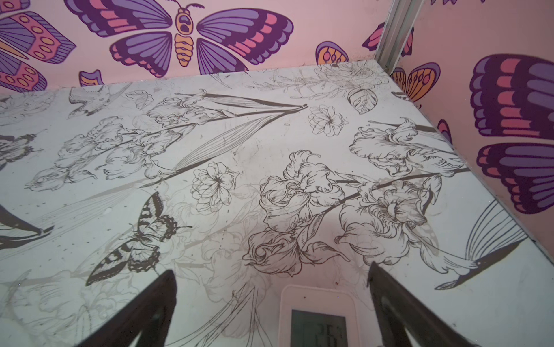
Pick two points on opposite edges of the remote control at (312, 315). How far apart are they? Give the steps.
Physical span ≈ 5.5 cm
Opposite edges: (280, 315), (357, 315)
Span in pixels = 357 − 280 = 77 px
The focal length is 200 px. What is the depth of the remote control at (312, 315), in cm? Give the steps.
Distance = focal length × physical span ÷ span in pixels = 200 × 5.5 ÷ 77 = 14.3 cm
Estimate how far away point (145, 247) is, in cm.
18.6
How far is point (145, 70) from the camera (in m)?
0.394
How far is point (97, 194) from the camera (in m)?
0.223
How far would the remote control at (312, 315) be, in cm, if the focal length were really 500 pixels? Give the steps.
Distance = focal length × physical span ÷ span in pixels = 500 × 5.5 ÷ 77 = 35.7 cm
